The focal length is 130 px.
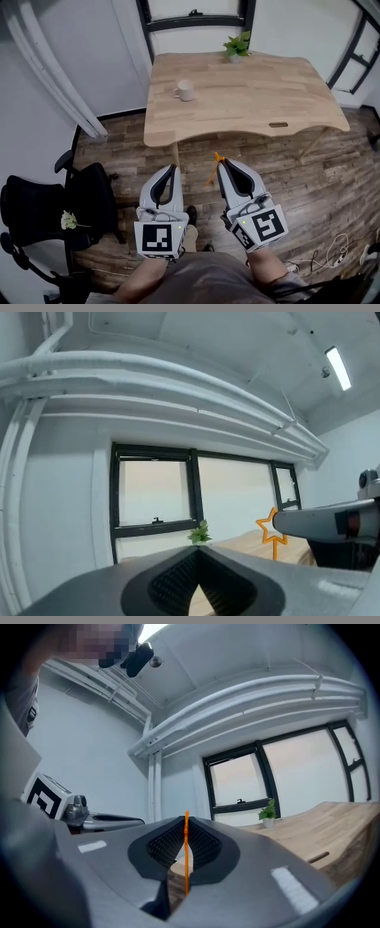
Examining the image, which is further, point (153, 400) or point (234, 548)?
point (153, 400)

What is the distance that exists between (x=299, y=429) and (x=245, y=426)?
0.868 metres

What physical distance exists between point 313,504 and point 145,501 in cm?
333.6

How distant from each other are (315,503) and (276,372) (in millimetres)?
2857

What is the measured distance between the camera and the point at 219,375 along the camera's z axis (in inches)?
69.57

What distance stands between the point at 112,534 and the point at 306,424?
4547mm

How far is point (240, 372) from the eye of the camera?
6.470 ft

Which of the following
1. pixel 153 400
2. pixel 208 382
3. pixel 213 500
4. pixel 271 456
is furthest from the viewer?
pixel 271 456

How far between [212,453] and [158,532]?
113.6 cm

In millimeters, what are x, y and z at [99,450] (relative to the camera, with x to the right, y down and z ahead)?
(-721, -118, 965)

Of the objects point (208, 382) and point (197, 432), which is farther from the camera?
point (197, 432)

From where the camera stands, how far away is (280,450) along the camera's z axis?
202.3 centimetres

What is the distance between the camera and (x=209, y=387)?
982mm

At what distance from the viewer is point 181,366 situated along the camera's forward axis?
33.82 inches

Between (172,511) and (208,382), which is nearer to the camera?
(208,382)

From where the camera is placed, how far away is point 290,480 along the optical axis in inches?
94.30

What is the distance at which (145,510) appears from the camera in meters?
1.248

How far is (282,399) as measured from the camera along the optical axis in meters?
2.519

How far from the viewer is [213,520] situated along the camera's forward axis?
1.450 meters

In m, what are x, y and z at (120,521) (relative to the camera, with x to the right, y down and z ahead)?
(-0.660, 0.533, 1.117)

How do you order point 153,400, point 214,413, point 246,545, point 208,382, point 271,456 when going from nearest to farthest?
point 246,545 → point 208,382 → point 153,400 → point 214,413 → point 271,456

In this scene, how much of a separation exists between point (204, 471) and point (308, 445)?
2.292m

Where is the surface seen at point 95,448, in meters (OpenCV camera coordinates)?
(-0.751, -0.141, 0.958)
